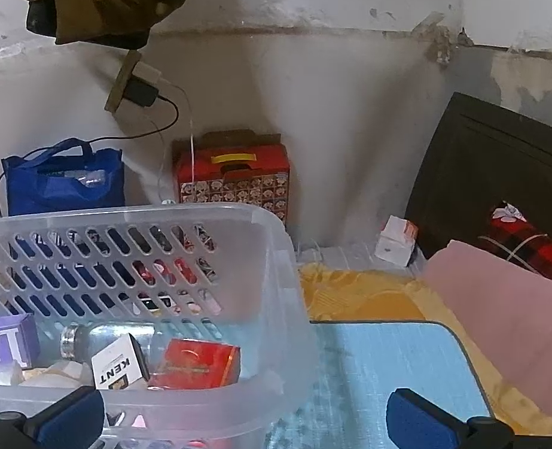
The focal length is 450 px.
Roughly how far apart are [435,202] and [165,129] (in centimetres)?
69.5

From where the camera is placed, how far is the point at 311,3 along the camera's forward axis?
0.925 meters

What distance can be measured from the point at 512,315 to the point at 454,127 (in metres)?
0.592

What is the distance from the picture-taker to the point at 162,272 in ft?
1.060

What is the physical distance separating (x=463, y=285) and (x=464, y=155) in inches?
16.96

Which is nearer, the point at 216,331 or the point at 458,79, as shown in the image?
the point at 216,331

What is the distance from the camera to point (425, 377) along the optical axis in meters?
0.331

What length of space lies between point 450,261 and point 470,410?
55.1cm

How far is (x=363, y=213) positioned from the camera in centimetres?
122.0

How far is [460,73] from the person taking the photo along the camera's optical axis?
1097 millimetres

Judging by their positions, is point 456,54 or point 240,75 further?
point 456,54

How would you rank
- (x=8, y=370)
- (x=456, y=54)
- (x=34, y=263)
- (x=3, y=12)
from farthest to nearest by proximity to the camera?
(x=456, y=54)
(x=3, y=12)
(x=34, y=263)
(x=8, y=370)

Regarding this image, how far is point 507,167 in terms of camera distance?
3.040 feet

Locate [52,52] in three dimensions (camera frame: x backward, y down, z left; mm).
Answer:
(-770, -361, 435)

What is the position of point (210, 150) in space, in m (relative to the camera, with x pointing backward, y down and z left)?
(-0.975, -0.165, 0.142)

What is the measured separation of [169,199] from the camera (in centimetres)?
100.7

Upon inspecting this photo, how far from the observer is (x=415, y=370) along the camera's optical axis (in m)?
0.338

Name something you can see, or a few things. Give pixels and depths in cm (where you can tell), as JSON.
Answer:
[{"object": "white KENT pack", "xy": [118, 368], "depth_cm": 26.6}, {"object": "clear bottle", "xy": [109, 338]}, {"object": "blue mat", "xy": [378, 425]}, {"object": "purple box", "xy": [1, 344], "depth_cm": 28.8}, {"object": "red pack", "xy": [201, 362], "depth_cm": 26.3}, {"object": "basket", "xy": [85, 269], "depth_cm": 31.8}]
